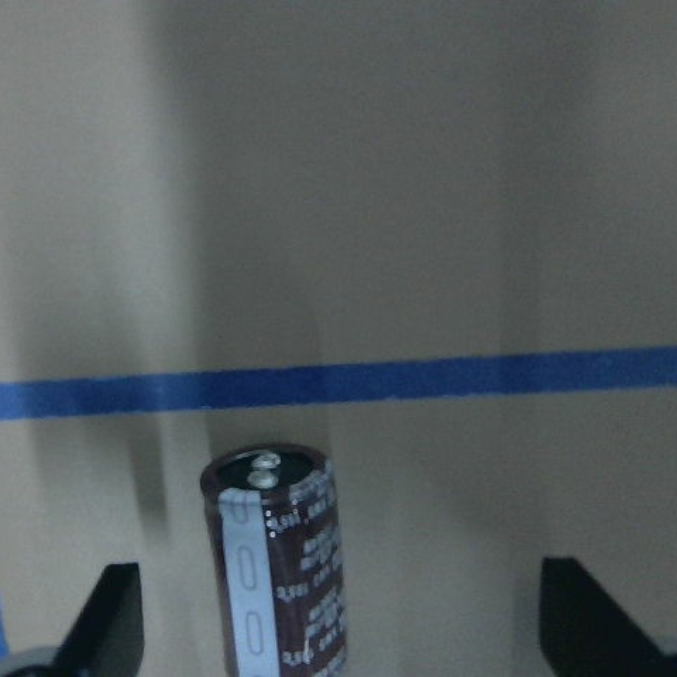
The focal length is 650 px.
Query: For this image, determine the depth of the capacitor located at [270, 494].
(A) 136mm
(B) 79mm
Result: A
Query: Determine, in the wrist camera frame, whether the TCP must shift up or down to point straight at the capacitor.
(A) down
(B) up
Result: B
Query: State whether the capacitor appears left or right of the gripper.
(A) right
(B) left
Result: B
